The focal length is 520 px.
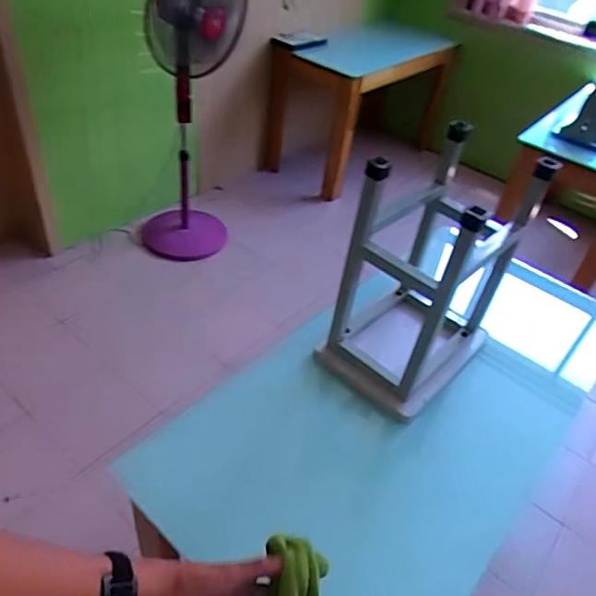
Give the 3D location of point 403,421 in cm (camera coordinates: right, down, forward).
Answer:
(20.3, 23.7, 99.8)

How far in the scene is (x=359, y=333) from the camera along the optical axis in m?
1.155

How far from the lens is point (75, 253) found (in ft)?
7.673

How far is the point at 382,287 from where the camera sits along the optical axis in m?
1.197

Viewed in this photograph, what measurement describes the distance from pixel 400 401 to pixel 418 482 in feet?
1.538

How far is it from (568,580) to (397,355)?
1033mm

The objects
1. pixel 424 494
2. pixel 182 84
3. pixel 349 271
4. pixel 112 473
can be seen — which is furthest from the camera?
pixel 182 84

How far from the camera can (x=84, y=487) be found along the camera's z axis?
5.079 ft

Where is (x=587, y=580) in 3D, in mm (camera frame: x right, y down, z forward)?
(895, 875, 1607)

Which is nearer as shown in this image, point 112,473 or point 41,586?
point 41,586

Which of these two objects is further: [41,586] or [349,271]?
[349,271]

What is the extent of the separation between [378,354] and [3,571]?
2.858 ft

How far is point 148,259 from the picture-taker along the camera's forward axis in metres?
2.388

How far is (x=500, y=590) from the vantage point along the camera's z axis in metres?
1.457

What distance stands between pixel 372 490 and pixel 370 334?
35.2cm

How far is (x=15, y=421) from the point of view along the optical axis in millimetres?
1890

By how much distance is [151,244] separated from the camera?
7.983 ft

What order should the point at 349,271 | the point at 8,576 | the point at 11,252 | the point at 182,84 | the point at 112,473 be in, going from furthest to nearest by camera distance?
the point at 11,252 → the point at 182,84 → the point at 112,473 → the point at 349,271 → the point at 8,576

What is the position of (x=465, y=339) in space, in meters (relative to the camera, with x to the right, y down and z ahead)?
(0.366, 0.090, 1.134)

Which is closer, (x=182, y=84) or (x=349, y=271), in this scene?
(x=349, y=271)

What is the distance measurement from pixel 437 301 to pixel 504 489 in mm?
1140

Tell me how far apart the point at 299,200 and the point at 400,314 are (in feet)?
5.912

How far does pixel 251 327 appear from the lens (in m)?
2.235
